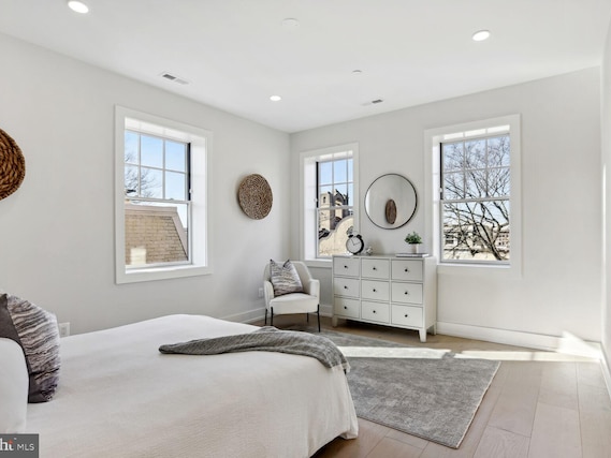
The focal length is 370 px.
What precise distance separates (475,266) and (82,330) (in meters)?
3.90

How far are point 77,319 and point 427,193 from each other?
12.3 feet

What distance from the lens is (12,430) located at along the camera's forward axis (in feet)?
3.69

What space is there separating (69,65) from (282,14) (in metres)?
1.95

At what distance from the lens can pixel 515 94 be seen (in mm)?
3787

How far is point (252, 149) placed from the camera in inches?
196

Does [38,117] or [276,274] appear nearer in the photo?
[38,117]

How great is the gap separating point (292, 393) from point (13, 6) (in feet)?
9.93

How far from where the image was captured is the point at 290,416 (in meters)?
1.69

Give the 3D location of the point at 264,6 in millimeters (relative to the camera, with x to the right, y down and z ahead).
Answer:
(-272, -1484, 2479)

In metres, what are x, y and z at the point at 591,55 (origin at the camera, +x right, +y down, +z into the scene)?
(2.44, -1.49, 3.16)

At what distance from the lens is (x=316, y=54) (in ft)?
10.3

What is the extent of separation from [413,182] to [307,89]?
166 centimetres

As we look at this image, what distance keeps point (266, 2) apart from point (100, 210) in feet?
7.48

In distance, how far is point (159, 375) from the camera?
168 centimetres

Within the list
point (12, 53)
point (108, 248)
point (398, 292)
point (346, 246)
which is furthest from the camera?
point (346, 246)

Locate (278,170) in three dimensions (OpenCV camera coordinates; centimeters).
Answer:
(-39, -86, 539)

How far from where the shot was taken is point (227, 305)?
458 centimetres

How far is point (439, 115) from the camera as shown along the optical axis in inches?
168

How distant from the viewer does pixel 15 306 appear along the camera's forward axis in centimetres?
154

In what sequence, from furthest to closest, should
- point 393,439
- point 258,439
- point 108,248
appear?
point 108,248 > point 393,439 > point 258,439

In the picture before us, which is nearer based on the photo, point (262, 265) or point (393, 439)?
point (393, 439)

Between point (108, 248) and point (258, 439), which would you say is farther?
point (108, 248)
